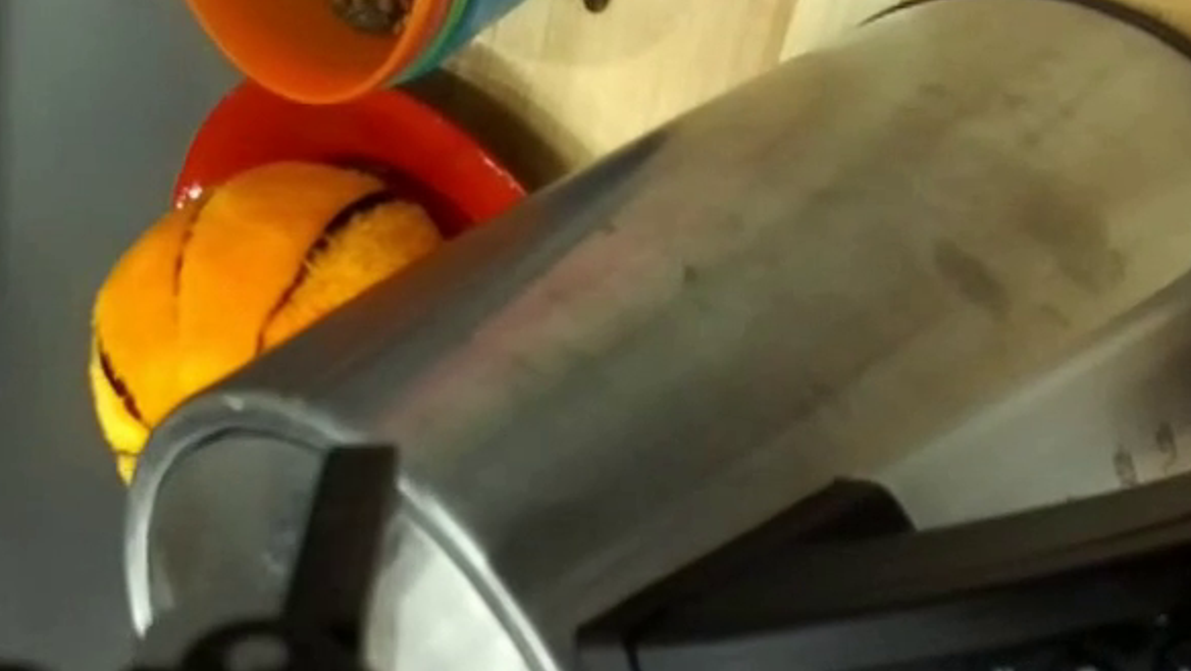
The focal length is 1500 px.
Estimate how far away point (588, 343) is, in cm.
22.6
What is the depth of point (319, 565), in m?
0.133
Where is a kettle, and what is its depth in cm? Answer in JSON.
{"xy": [826, 396], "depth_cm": 22.7}
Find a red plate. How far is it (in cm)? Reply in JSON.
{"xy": [382, 131], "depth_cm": 48.4}
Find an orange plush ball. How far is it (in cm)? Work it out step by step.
Pixel: (300, 233)
Opposite edges: (93, 388), (371, 178)
Size in the image = √((371 - 93)² + (388 - 178)²) = 348 px
Real size ≈ 11.6 cm
Distance = focal length × real size / size in the image = 1500 × 11.6 / 348 = 50.0 cm
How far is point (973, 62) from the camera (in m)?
0.316
